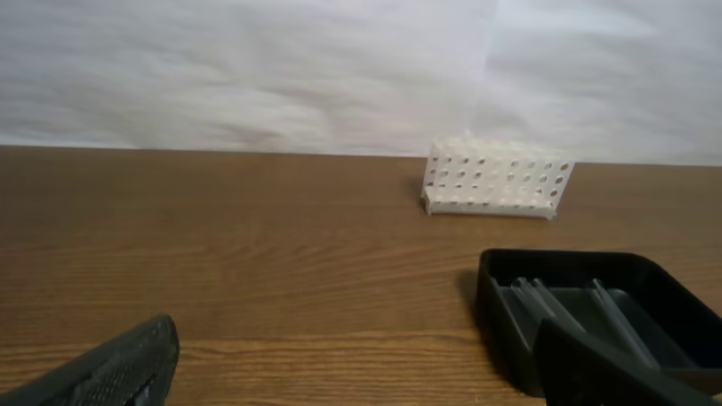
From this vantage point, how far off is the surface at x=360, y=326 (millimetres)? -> Somewhere near 318 millimetres.
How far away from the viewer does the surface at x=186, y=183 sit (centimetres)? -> It's 50.8 centimetres away.
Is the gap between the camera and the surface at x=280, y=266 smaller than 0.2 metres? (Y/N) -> N.
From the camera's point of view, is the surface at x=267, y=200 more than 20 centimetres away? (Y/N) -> Y.
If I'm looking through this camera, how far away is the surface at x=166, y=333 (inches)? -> That's 3.6 inches.
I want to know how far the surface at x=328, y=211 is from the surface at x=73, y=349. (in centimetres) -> Around 28.7 centimetres.
